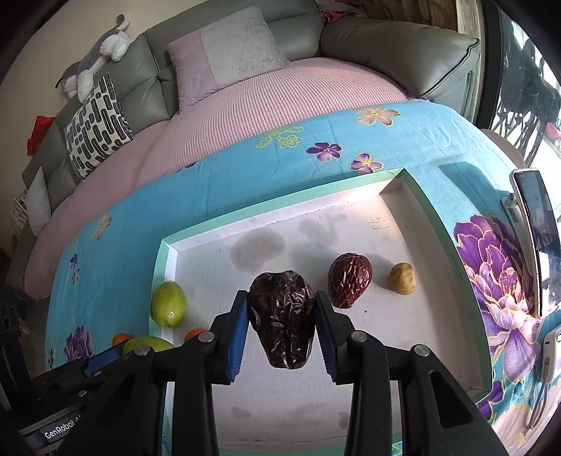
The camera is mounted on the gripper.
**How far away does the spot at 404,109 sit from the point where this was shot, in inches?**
11.2 inches

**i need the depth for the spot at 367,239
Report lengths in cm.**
19.3 centimeters

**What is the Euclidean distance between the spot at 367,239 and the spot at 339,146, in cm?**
15.3 centimeters

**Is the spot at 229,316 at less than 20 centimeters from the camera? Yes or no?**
Yes

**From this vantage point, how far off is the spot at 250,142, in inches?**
13.2 inches

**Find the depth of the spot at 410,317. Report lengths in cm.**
14.7 centimeters

